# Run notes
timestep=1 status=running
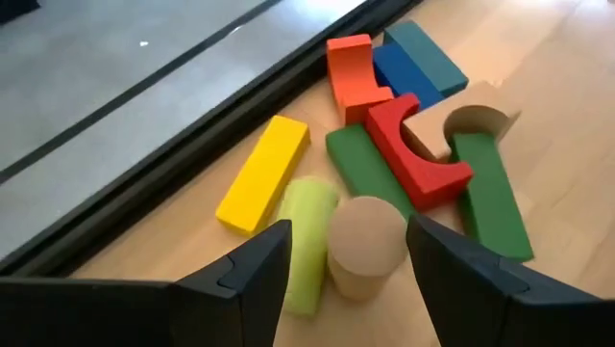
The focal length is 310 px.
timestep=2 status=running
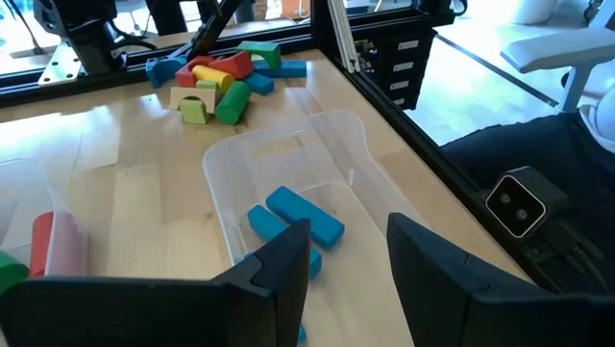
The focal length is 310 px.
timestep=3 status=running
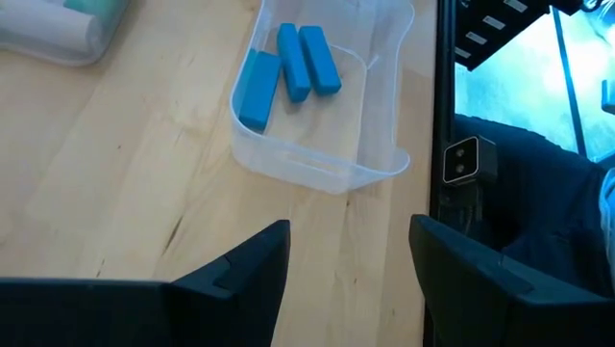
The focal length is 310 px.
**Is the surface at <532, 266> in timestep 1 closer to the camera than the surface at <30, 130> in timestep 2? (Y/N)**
Y

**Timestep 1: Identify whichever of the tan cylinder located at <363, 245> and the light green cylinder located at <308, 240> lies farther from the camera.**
The light green cylinder

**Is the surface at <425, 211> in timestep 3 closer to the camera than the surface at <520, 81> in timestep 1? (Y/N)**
N

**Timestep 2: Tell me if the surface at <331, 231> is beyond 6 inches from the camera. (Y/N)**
Y

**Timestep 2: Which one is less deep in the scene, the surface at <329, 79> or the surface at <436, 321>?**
The surface at <436, 321>

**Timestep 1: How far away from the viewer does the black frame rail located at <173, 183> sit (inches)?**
7.7 inches

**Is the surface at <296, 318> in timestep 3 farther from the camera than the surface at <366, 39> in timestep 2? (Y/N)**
N

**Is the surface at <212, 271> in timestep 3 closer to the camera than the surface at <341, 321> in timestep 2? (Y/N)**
Y

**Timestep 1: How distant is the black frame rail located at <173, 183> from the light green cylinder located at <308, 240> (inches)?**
4.0 inches

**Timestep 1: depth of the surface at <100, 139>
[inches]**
53.6 inches

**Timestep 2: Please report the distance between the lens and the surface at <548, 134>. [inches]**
21.4 inches

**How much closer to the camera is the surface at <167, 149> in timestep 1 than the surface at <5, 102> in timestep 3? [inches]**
1.3 inches

